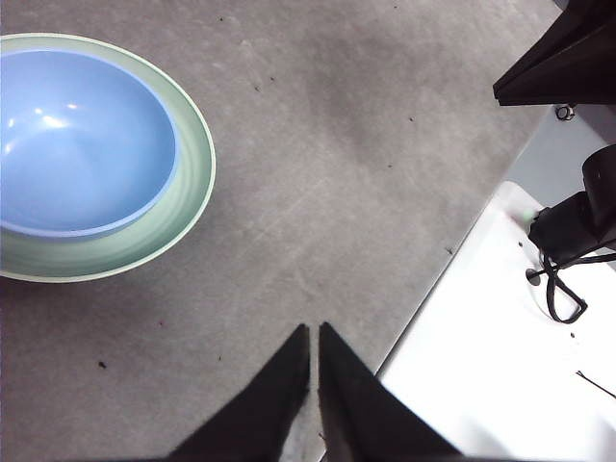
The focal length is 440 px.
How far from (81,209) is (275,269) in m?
0.147

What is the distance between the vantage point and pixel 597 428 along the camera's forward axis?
417 mm

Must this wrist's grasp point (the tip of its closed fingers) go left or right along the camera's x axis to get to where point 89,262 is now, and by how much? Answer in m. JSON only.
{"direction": "left", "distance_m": 0.141}

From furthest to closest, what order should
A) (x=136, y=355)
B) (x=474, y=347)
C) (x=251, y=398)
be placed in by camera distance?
(x=474, y=347), (x=136, y=355), (x=251, y=398)

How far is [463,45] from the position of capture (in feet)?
1.986

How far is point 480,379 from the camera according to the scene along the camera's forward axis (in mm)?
387

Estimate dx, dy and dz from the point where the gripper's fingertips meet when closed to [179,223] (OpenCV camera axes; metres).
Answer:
(-0.094, -0.035, 0.177)

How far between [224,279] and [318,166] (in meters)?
0.146

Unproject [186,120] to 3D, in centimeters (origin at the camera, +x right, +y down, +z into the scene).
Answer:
(-10.1, -8.7, 34.2)

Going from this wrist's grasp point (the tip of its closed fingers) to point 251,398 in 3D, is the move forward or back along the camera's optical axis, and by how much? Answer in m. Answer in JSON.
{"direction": "back", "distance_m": 0.041}

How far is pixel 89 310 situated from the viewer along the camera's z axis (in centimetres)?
28.9

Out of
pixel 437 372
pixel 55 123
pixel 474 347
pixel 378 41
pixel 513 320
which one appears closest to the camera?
pixel 55 123

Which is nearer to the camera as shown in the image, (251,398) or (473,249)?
(251,398)

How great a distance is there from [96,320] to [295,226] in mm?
167

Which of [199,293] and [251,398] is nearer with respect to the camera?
[251,398]

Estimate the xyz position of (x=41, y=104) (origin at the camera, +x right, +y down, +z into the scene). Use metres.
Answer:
(-0.192, -0.089, 0.308)

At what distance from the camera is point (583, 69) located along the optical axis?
0.208 metres

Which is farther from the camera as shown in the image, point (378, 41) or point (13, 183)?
point (378, 41)

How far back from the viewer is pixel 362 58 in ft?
1.662

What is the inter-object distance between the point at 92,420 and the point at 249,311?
12.0 centimetres

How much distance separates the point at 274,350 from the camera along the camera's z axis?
326 mm

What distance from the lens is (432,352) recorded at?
379 millimetres

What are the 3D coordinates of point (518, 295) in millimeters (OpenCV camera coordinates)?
(207, 65, 448)

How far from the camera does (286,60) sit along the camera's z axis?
1.488ft

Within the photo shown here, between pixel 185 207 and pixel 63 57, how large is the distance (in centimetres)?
12.8

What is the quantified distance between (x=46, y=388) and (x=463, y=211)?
0.398 meters

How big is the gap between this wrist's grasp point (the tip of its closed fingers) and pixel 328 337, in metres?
0.014
